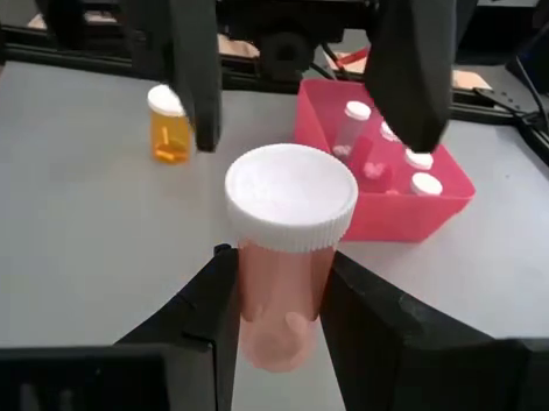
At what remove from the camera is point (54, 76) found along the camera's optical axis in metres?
0.440

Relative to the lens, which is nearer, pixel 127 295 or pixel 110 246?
pixel 127 295

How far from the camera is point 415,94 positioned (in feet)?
0.294

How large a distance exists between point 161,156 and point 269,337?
0.306 m

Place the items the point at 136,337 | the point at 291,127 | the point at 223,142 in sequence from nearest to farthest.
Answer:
1. the point at 136,337
2. the point at 223,142
3. the point at 291,127

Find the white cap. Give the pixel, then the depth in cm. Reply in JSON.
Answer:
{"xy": [290, 196], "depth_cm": 7.4}

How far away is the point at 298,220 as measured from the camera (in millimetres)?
70

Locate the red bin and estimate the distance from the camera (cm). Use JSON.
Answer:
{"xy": [386, 170], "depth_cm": 38.7}

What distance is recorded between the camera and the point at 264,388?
0.246 meters

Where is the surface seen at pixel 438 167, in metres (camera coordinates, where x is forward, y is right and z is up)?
(0.365, 0.153, 0.036)

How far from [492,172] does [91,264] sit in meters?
0.463

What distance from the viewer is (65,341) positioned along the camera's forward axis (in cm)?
23.7

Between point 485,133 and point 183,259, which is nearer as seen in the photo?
point 183,259

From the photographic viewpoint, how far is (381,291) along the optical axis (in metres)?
0.078

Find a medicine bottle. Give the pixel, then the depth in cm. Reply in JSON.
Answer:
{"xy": [287, 247], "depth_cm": 7.4}

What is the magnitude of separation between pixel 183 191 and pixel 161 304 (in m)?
0.118

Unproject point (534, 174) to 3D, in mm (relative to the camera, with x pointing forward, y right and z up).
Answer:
(501, 329, 40)

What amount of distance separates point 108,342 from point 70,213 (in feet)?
0.402

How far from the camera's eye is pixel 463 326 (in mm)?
65

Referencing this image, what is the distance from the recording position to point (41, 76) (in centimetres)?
43.5
